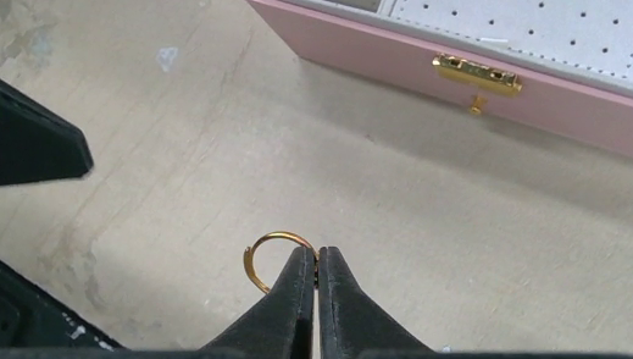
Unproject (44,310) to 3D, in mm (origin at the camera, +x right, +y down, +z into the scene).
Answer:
(-183, 88, 353)

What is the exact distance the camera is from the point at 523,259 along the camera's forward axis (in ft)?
0.890

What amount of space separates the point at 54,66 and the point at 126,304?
18.0cm

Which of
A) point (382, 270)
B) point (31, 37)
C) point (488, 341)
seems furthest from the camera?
point (31, 37)

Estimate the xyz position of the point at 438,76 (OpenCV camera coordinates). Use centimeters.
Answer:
(5.8, -4.9, 25.3)

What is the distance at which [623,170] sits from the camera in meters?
0.263

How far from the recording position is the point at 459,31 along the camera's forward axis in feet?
0.730

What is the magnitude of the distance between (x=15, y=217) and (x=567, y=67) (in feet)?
1.189

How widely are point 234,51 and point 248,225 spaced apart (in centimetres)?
11.1

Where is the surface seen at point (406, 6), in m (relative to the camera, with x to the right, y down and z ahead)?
(0.039, -0.074, 0.231)

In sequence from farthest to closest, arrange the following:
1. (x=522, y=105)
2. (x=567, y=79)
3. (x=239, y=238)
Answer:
(x=239, y=238) → (x=522, y=105) → (x=567, y=79)

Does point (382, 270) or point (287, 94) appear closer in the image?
point (382, 270)

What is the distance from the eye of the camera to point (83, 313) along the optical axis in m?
0.348

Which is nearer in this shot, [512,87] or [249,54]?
[512,87]

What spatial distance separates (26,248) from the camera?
1.211ft

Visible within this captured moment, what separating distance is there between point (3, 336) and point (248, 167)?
7.99 inches

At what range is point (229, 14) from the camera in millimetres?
345

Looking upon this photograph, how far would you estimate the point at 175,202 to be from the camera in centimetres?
33.8

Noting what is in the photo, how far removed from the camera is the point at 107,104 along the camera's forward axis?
0.365 meters

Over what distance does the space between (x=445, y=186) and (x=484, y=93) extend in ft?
0.191

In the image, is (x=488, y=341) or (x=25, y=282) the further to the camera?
(x=25, y=282)

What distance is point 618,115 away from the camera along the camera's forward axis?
0.696ft

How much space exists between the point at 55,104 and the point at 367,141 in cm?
22.9
